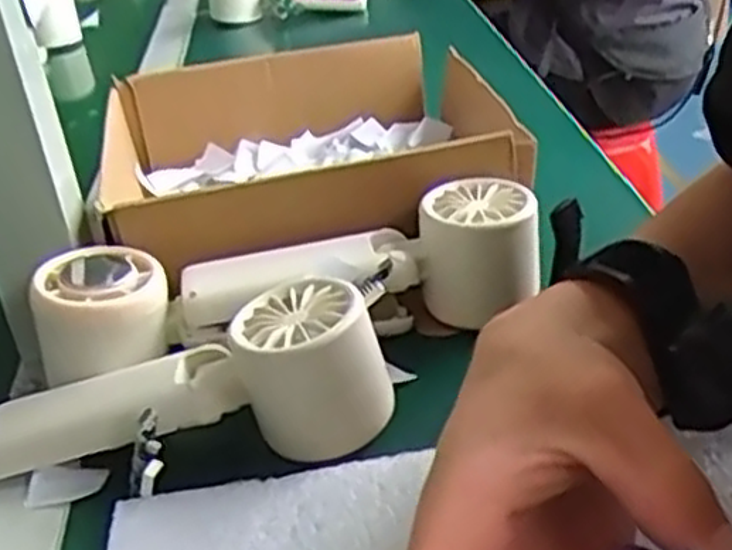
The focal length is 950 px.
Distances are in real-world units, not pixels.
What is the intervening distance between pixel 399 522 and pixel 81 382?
0.513 ft

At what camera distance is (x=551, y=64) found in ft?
4.34

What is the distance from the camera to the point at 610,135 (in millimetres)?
1455

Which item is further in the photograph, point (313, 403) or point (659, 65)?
point (659, 65)

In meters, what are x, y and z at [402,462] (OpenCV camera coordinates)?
(0.014, 0.070, 0.354)

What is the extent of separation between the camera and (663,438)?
0.23m

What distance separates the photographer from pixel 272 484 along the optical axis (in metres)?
0.35

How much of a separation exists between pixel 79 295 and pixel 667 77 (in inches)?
44.97

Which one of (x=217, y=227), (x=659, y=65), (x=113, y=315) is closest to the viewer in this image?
(x=113, y=315)

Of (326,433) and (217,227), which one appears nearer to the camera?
(326,433)

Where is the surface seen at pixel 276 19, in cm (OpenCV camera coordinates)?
(-9.4, -27.2, 102.7)

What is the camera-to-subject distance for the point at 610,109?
4.424 feet

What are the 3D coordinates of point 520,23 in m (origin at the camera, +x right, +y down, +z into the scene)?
(0.223, -0.363, 1.372)

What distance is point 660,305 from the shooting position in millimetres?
334

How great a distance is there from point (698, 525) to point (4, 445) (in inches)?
10.84

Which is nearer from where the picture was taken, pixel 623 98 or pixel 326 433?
pixel 326 433

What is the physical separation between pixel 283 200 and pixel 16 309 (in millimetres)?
130

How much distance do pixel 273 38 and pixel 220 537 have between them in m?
0.77

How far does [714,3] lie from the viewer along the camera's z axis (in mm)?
1394

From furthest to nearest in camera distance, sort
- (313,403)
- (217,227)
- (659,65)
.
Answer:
(659,65) → (217,227) → (313,403)

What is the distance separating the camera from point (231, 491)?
1.167 ft

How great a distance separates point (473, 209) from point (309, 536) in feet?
0.57

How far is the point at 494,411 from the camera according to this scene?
239 millimetres
